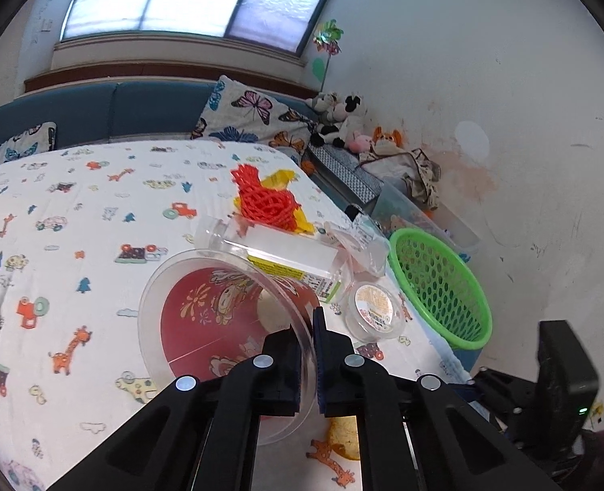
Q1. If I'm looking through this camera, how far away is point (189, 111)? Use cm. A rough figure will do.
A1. Looks like 97 centimeters.

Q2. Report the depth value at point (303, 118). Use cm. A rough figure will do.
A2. I'd estimate 124 centimeters.

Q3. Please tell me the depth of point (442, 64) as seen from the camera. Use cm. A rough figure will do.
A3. 83 centimeters from the camera.

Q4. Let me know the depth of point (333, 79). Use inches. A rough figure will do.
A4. Around 56 inches.

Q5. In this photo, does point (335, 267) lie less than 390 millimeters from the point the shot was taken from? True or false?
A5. true

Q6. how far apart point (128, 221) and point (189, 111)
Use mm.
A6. Best guess: 1001 millimeters.

